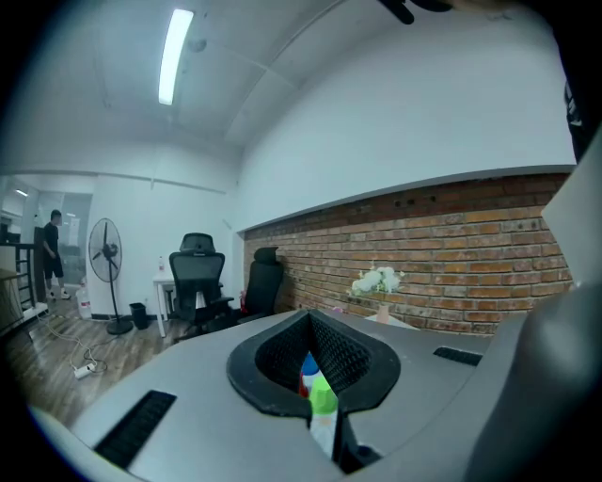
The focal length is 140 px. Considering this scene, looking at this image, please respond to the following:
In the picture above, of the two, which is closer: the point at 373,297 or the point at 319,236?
the point at 373,297

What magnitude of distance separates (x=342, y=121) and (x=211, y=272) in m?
1.726

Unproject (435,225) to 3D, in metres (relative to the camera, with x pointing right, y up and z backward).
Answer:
(0.644, 0.068, -0.572)

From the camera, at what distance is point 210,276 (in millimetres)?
1244

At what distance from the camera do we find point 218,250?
7.136 feet

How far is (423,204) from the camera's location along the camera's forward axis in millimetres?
614

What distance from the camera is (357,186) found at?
0.756m

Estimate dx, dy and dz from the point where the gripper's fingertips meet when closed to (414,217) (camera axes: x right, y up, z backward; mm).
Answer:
(566, 166, -542)

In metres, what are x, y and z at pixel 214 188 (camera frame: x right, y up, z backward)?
(-1.597, 0.879, -2.168)

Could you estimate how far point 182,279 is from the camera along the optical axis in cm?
104.3

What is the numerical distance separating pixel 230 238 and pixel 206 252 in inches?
49.12

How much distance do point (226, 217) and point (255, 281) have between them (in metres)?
1.513

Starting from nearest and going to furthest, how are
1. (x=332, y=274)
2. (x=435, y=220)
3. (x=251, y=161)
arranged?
(x=435, y=220) < (x=332, y=274) < (x=251, y=161)

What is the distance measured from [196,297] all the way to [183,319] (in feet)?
0.843

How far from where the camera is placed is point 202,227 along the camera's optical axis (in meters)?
2.029

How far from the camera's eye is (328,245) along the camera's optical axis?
1.066m

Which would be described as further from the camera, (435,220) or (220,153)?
(220,153)

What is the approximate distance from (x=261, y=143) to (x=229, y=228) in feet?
4.889

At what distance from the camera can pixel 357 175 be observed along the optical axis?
0.758 m

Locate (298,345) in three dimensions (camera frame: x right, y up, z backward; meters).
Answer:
(-0.006, -0.079, -0.092)

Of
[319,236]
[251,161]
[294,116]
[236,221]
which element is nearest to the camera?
[319,236]

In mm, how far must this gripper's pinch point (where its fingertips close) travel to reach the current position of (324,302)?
1050

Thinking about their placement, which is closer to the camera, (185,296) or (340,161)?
(340,161)

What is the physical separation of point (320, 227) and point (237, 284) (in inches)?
76.63

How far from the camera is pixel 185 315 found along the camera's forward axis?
3.231 feet

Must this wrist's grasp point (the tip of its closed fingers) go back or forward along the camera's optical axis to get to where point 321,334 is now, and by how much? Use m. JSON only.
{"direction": "back", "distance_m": 0.018}

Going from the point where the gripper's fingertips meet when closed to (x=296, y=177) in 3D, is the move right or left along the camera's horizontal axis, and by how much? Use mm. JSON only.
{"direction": "left", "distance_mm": 91}
